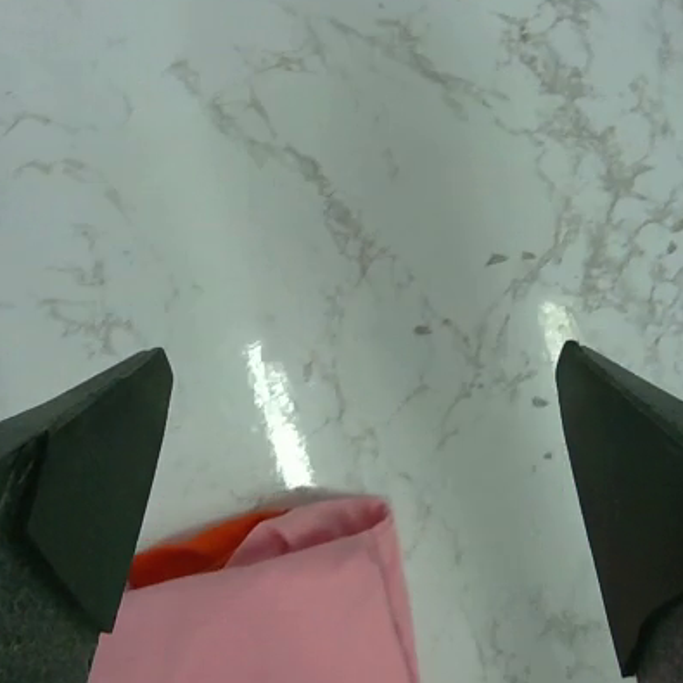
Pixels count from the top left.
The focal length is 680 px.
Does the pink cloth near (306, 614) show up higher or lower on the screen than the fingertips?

lower

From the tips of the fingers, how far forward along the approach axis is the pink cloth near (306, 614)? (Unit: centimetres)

1.2 centimeters

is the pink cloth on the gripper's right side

no

